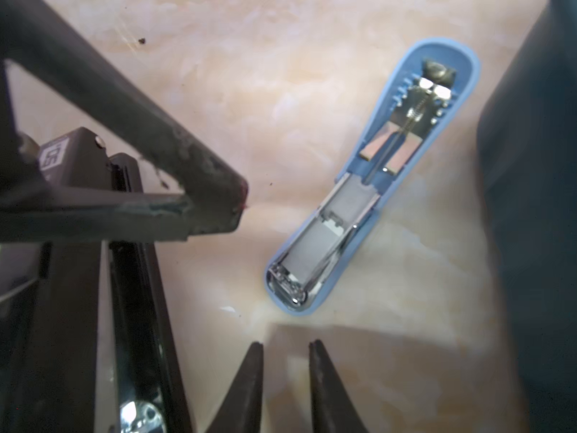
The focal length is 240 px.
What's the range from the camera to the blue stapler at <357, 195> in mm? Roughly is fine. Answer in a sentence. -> Measured from the camera, the blue stapler at <357, 195> is 103 millimeters away.
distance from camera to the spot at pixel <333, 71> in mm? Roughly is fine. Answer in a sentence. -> In this image, the depth of the spot at pixel <333, 71> is roughly 147 millimeters.
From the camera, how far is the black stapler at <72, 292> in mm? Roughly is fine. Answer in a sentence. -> Along the camera's viewing axis, the black stapler at <72, 292> is 76 millimeters out.
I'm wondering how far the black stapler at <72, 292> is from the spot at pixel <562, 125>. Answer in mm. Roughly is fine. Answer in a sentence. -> The segment joining the spot at pixel <562, 125> and the black stapler at <72, 292> has a length of 145 millimeters.
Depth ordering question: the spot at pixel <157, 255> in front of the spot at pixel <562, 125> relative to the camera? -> No.
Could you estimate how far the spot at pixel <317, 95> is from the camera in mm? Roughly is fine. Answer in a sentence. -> The spot at pixel <317, 95> is at a depth of 143 millimeters.
